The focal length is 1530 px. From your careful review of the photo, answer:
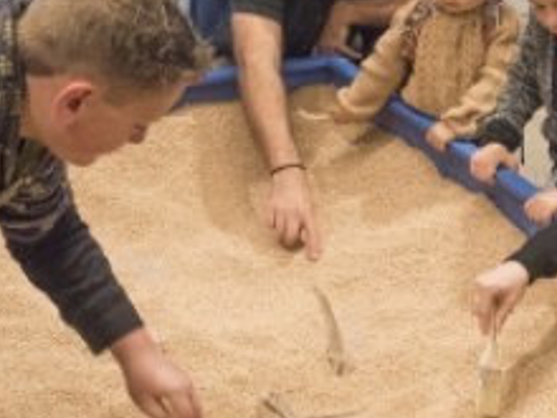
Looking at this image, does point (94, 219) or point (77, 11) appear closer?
point (77, 11)

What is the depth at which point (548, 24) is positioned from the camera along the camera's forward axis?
230cm

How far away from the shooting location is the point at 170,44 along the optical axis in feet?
4.73

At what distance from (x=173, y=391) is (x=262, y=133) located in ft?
3.38

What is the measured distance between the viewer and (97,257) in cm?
182

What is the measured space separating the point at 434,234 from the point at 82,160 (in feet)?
3.50

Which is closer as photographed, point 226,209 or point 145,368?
point 145,368

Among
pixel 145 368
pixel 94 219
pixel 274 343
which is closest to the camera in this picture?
pixel 145 368

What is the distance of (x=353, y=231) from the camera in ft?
8.48

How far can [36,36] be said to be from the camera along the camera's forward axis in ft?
4.76

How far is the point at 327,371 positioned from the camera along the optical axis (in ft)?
7.13

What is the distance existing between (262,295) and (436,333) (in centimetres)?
32

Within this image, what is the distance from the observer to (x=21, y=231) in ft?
5.72

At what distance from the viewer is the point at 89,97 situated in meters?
1.45

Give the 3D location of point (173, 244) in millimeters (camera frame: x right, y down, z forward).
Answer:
(-177, 60, 2599)

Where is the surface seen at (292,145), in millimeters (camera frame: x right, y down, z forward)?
(25, -113, 2715)

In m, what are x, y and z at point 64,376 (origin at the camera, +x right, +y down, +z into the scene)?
(-0.30, 0.24, 2.18)

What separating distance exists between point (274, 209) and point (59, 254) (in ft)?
2.74

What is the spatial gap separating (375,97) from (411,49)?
0.40ft

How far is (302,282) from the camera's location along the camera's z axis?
8.06ft

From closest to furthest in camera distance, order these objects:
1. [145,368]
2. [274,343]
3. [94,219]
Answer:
[145,368] → [274,343] → [94,219]

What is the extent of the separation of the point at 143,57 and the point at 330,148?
1.44 m

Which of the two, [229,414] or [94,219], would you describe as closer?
[229,414]
